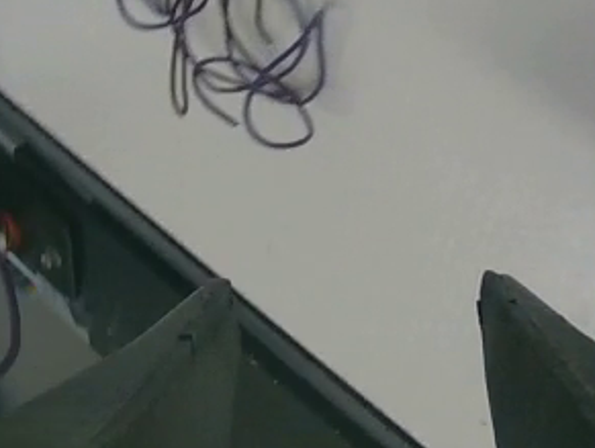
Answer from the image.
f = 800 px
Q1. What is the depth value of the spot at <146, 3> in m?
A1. 0.33 m

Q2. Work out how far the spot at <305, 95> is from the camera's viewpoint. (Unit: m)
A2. 0.29 m

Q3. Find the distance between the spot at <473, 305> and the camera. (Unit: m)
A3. 0.28 m

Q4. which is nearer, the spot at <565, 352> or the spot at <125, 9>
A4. the spot at <565, 352>

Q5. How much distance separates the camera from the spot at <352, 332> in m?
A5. 0.34 m

